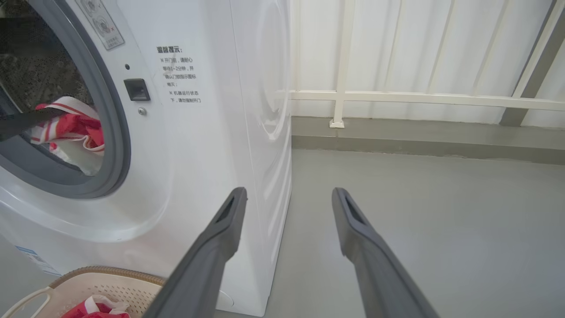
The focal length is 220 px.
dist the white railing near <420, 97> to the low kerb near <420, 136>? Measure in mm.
Roughly 189 mm.
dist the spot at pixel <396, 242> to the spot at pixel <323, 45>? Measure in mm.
Roughly 911 mm.
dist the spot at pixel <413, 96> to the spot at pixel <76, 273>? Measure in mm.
Roughly 1346 mm.
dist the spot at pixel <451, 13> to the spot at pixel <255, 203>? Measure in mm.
Roughly 1129 mm.
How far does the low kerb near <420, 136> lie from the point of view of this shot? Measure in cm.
Roughly 103.9 cm.
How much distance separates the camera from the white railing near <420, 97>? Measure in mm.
Roughly 1027 mm.
